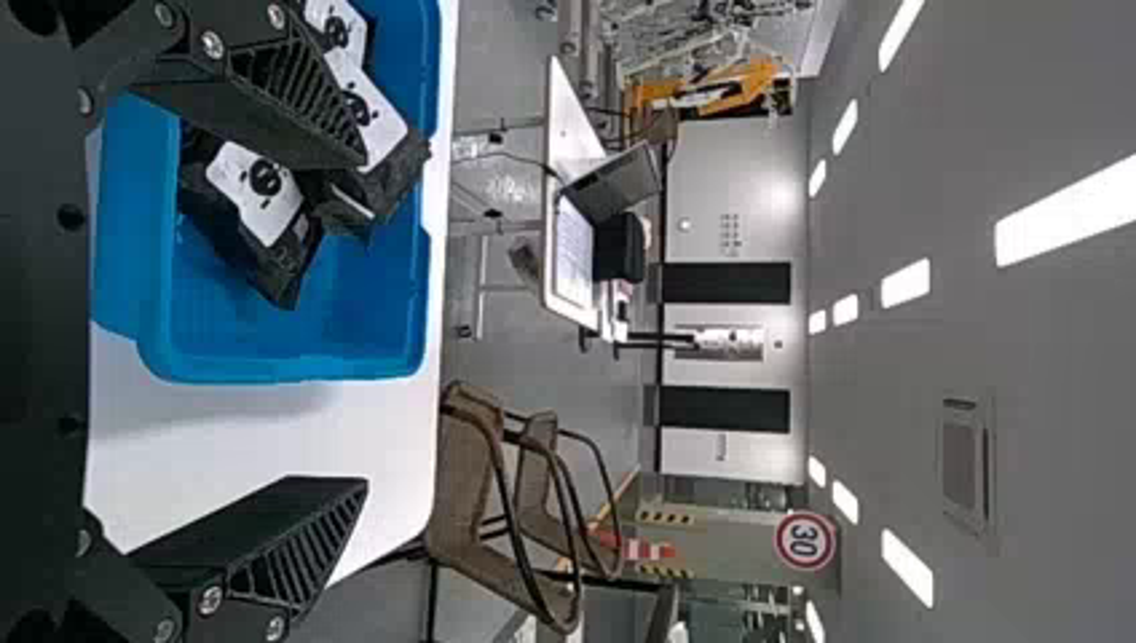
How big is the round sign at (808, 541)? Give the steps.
True size: about 44.8 cm
Edges: (775, 541), (834, 541)
Size in pixels = 834 - 775 = 59 px
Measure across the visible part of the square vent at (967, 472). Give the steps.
True size: about 84.0 cm
Edges: (967, 397), (967, 529)
Size in pixels = 529 - 397 = 132 px
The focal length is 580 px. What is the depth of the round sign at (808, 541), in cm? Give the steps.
Depth = focal length * true size / size in pixels = 580 * 44.8 / 59 = 440.4 cm
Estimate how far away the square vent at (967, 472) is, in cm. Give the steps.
Depth = focal length * true size / size in pixels = 580 * 84.0 / 132 = 369.1 cm
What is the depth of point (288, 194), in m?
0.36
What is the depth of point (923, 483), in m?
4.56
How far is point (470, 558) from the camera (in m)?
1.40
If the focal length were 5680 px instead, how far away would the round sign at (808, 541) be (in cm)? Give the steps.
Depth = focal length * true size / size in pixels = 5680 * 44.8 / 59 = 4312.9 cm
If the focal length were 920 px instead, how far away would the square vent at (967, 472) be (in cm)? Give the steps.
Depth = focal length * true size / size in pixels = 920 * 84.0 / 132 = 585.5 cm
